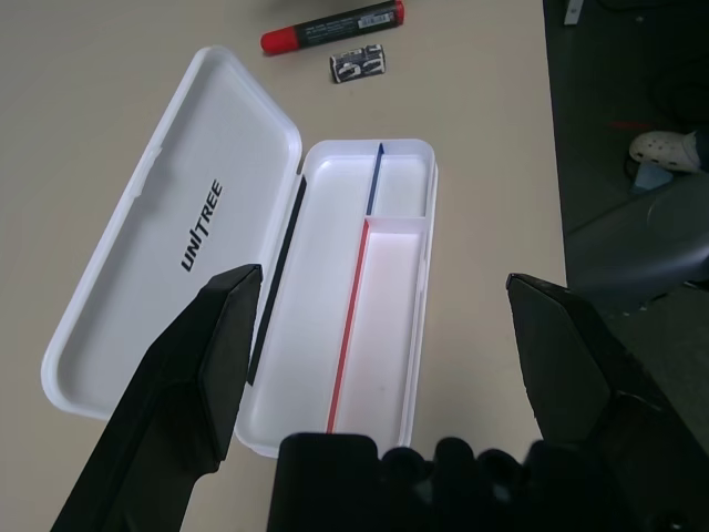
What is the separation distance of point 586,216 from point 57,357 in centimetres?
116.1

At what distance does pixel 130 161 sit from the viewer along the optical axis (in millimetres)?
344

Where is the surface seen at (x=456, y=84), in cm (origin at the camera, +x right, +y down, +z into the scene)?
(7.4, -13.4, 31.7)

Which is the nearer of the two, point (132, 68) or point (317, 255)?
point (317, 255)

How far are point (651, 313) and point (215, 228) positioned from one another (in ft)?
3.297

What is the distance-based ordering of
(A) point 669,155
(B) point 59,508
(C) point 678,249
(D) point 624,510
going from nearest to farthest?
(D) point 624,510, (B) point 59,508, (C) point 678,249, (A) point 669,155

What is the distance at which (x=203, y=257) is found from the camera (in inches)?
8.75

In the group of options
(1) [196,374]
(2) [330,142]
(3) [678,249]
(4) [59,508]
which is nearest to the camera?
(1) [196,374]

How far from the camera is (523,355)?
4.29 inches

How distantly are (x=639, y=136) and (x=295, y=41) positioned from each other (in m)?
1.083

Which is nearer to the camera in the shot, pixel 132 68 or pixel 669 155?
pixel 132 68

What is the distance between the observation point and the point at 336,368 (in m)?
0.221

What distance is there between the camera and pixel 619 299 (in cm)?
41.7

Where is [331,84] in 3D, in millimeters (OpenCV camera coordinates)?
(-18, -146, 346)

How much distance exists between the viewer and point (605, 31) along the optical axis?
4.473ft

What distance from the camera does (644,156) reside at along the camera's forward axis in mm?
1089

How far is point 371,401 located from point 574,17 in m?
1.616

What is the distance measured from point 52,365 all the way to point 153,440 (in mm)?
117

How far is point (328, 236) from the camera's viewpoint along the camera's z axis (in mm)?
268

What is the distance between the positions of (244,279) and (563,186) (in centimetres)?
119.6

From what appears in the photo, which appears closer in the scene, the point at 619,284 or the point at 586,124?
the point at 619,284

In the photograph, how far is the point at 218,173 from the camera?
0.236 metres

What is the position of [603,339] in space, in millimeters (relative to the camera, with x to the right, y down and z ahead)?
(48, 14, 84)
